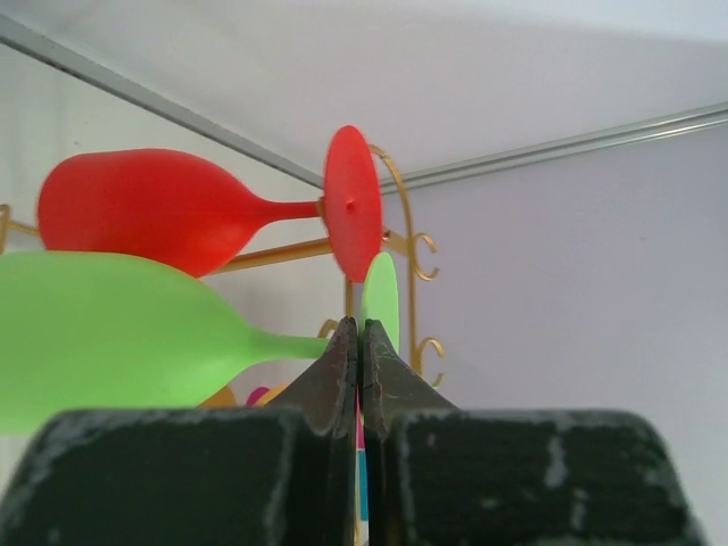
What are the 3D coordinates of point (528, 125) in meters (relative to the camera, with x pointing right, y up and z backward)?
(0.275, 0.253, -0.752)

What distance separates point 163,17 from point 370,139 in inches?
15.31

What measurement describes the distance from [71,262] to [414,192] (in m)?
0.840

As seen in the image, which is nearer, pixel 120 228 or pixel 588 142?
pixel 120 228

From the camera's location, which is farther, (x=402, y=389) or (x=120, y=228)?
(x=120, y=228)

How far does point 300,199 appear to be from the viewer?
81.7 centimetres

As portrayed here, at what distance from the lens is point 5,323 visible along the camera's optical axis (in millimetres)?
161

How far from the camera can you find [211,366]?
167 mm

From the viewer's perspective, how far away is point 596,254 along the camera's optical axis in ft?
2.649

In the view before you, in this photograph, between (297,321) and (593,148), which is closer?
(297,321)

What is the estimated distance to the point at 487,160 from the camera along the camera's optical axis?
2.899 feet

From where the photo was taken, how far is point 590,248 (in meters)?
0.813

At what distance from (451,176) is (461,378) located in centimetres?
41.5

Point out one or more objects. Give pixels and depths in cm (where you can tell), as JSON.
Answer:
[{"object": "red glass", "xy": [147, 221]}, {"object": "green bowl", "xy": [101, 340], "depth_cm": 16.1}, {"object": "rack", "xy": [396, 242], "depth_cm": 27.1}]

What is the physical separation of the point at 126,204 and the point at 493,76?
517 millimetres

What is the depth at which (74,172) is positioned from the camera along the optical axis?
23.2 cm

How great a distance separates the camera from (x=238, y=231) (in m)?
0.232

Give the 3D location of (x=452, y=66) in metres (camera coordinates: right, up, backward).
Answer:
(0.106, 0.260, -0.552)
